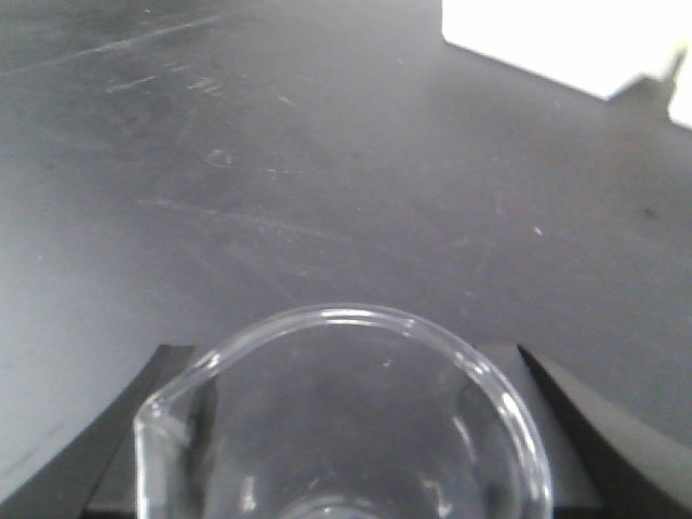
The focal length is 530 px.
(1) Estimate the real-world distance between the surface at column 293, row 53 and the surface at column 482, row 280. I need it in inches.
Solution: 10.0 in
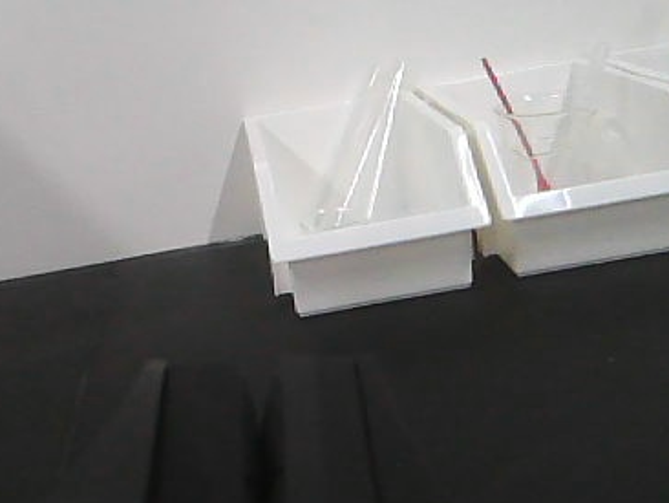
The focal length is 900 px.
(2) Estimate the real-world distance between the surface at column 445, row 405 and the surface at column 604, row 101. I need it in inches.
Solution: 14.8 in
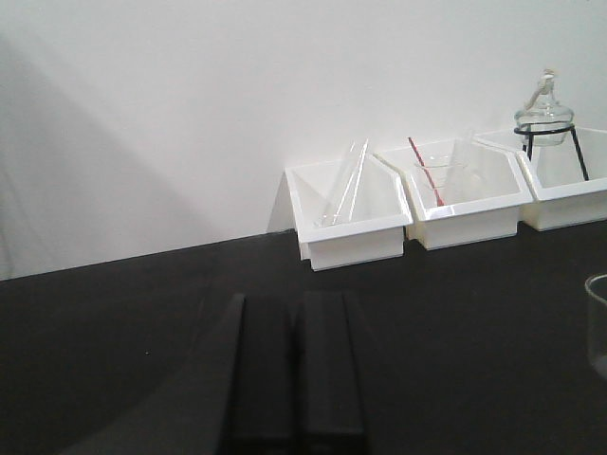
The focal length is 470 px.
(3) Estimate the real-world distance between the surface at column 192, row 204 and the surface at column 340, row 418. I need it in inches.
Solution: 30.9 in
